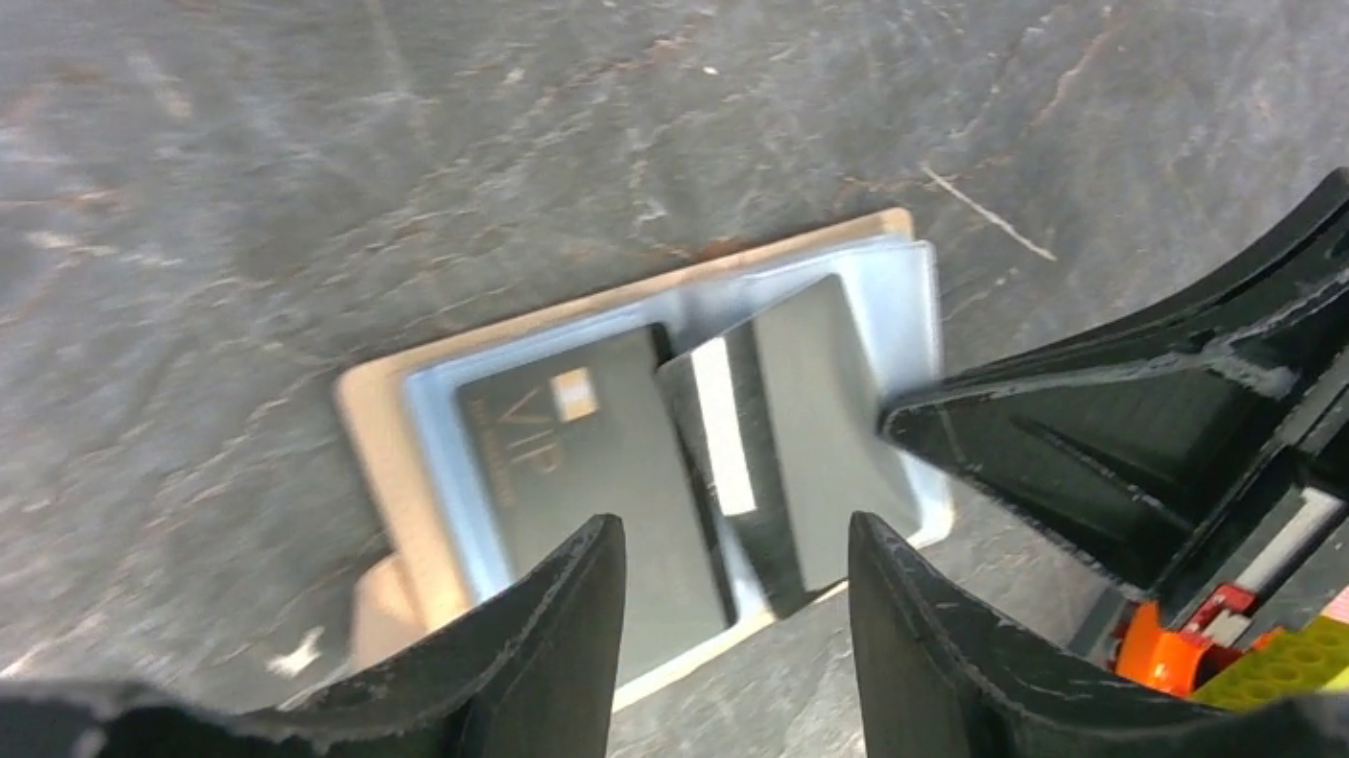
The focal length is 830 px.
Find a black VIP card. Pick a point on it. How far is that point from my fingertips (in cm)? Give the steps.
Where the fingertips would meet: at (733, 534), depth ~ 14.9 cm
Black VIP card: at (570, 426), depth ~ 20.2 cm
Forward = object depth - fingertip depth = 20.2 - 14.9 = 5.3 cm
Right of the fingertips ~ -4.0 cm
Down from the fingertips ~ -1.9 cm
Total distance = sqrt(forward**2 + right**2 + down**2) = sqrt(5.3**2 + (-4.0)**2 + (-1.9)**2) = 6.9 cm
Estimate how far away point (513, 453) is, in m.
0.20
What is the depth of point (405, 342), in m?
0.18
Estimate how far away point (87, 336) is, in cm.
15.0
